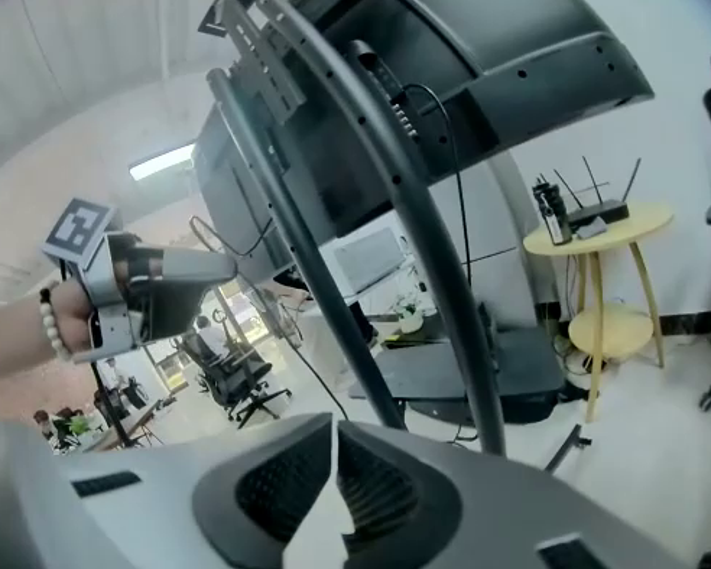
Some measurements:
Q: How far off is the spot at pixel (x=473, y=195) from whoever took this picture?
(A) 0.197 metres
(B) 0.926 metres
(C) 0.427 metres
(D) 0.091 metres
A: (B) 0.926 metres
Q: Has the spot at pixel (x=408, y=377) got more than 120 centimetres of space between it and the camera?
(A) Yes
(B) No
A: (B) No
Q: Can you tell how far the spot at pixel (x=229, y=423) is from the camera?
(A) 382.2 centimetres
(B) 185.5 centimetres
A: (B) 185.5 centimetres
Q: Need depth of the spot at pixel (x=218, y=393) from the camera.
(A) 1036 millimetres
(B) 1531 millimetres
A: (B) 1531 millimetres
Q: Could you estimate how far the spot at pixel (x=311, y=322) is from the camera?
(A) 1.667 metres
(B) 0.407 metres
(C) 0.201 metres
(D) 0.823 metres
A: (A) 1.667 metres
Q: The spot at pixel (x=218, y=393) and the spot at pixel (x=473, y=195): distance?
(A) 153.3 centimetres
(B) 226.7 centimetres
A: (B) 226.7 centimetres
